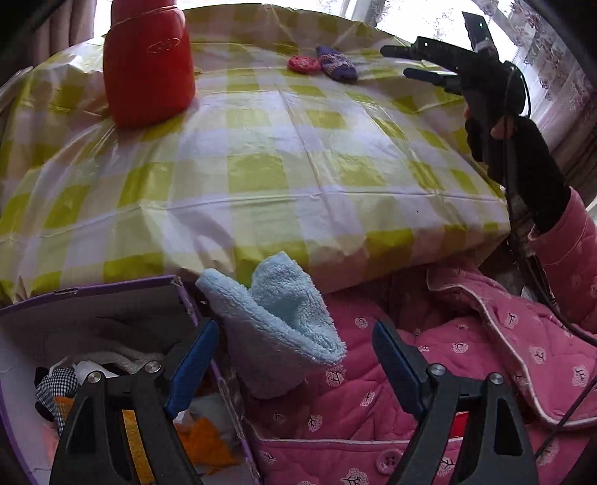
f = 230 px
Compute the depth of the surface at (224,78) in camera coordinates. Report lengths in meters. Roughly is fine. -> 0.33 m.
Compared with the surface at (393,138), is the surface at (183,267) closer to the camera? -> Yes.
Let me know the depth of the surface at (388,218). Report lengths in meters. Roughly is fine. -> 0.21 m.
